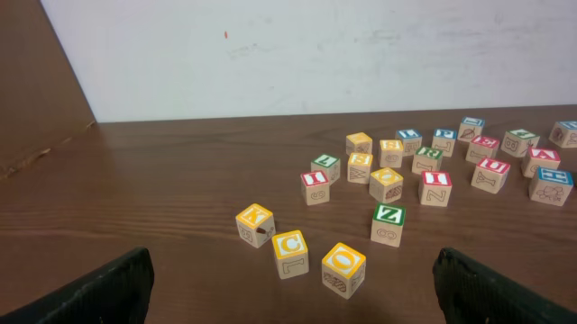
> depth from camera for the spot at (x=215, y=123)
In cm, please.
61.5
> depth from camera for the spot at (x=168, y=166)
In cm, please.
48.0
> depth from camera for the spot at (x=385, y=273)
In cm, please.
27.7
> depth from camera for the spot at (x=493, y=189)
In cm, please.
35.6
> depth from camera for the spot at (x=397, y=292)
In cm, please.
25.8
> depth from camera for the spot at (x=514, y=310)
In cm, please.
6.3
